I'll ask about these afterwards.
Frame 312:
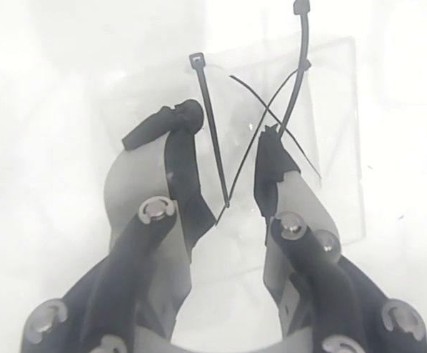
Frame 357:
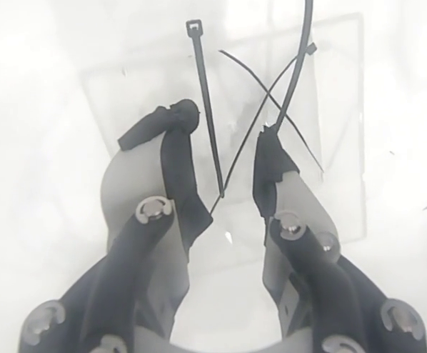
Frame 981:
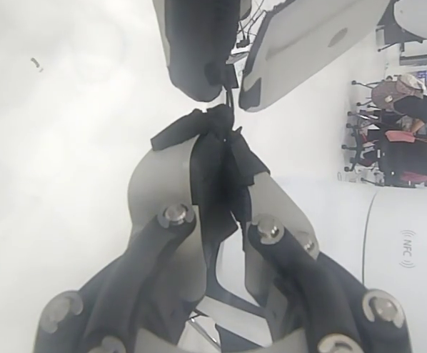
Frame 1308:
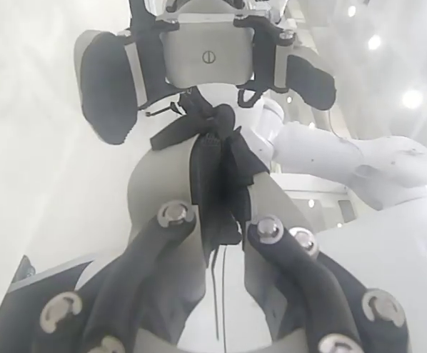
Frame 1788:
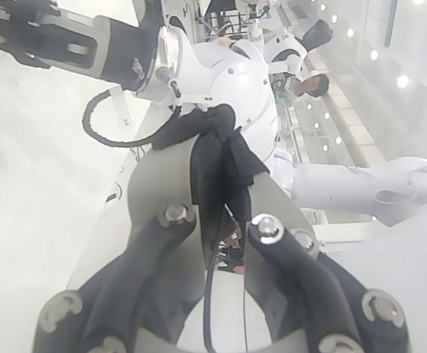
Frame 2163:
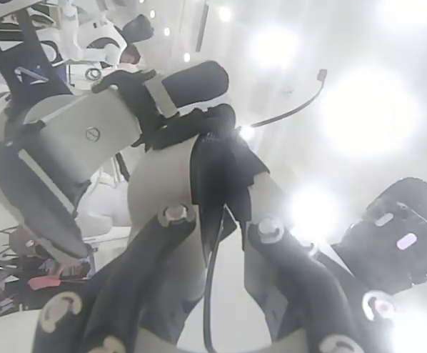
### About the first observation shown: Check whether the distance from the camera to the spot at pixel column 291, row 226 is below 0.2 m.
yes

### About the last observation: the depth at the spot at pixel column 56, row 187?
The image puts the spot at pixel column 56, row 187 at a depth of 0.18 m.

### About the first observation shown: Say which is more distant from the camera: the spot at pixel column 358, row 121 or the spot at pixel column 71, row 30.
Comparing how far the spot at pixel column 358, row 121 and the spot at pixel column 71, row 30 are from the camera, the farther is the spot at pixel column 358, row 121.

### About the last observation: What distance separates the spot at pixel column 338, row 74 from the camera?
The spot at pixel column 338, row 74 sits 3.89 m from the camera.

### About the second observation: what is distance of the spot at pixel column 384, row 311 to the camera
The depth of the spot at pixel column 384, row 311 is 0.07 m.

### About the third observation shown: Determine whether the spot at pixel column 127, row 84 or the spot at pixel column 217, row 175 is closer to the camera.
Depth-wise, of the spot at pixel column 127, row 84 and the spot at pixel column 217, row 175, the nearer is the spot at pixel column 217, row 175.

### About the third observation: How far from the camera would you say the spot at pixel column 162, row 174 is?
The distance from the camera to the spot at pixel column 162, row 174 is 0.10 m.

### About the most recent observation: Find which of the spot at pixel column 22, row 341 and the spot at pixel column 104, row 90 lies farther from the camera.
Between the spot at pixel column 22, row 341 and the spot at pixel column 104, row 90, the one lying at greater depth is the spot at pixel column 22, row 341.

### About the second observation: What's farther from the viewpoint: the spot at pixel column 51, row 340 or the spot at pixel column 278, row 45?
Depth comparison of the spot at pixel column 51, row 340 and the spot at pixel column 278, row 45: the farther is the spot at pixel column 278, row 45.

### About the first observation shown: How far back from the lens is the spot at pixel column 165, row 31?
Looking through the camera, the spot at pixel column 165, row 31 is about 0.14 m away.

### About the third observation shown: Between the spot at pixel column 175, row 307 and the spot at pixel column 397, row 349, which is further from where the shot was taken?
Out of the spot at pixel column 397, row 349 and the spot at pixel column 175, row 307, the one further from the camera is the spot at pixel column 175, row 307.

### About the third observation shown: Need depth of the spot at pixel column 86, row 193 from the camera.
The camera sees the spot at pixel column 86, row 193 at a depth of 0.31 m.

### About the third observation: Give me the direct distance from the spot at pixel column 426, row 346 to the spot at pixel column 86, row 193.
The straight-line distance between the spot at pixel column 426, row 346 and the spot at pixel column 86, row 193 is 0.35 m.

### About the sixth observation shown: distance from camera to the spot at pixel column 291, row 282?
The spot at pixel column 291, row 282 appears at a camera distance of 0.08 m.

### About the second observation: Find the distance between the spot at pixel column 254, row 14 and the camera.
The estimated depth of the spot at pixel column 254, row 14 from the camera is 0.13 m.

